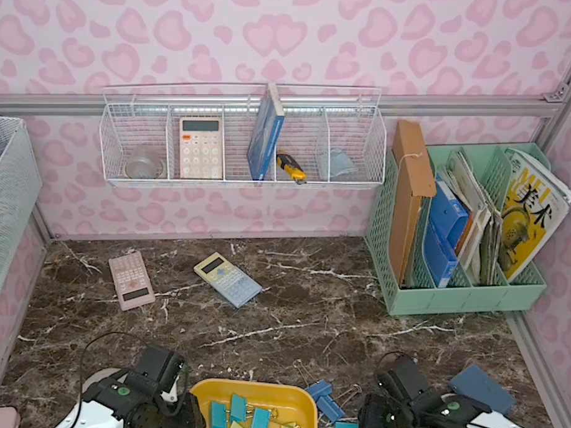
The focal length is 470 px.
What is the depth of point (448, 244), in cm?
98.8
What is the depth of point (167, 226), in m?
1.255
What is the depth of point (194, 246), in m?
1.221
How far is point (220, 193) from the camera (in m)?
1.179
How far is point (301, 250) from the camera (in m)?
1.208
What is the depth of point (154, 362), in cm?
67.4
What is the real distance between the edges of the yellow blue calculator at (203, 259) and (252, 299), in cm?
17.0
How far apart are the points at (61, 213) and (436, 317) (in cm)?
96.6
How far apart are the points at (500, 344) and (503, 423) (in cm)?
50.6
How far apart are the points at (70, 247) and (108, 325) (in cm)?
28.7
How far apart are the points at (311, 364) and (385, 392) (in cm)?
29.9
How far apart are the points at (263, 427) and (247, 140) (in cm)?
59.6
